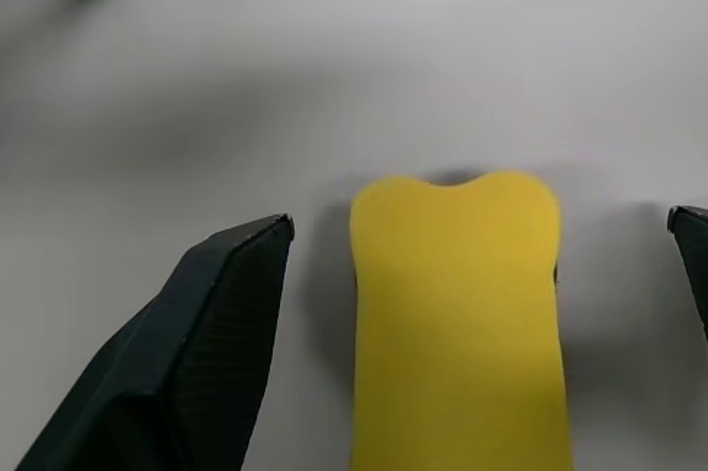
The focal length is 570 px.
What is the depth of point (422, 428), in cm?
8.1
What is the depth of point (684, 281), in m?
0.105
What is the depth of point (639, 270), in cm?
10.5
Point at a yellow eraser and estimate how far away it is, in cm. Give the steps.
Position in the image: (460, 341)
Edges: (354, 350), (562, 350)
Size in the image = 562 - 354 = 208 px
Physical size: about 3.1 cm
Depth = focal length * physical size / size in the image = 570 * 3.1 / 208 = 8.5 cm
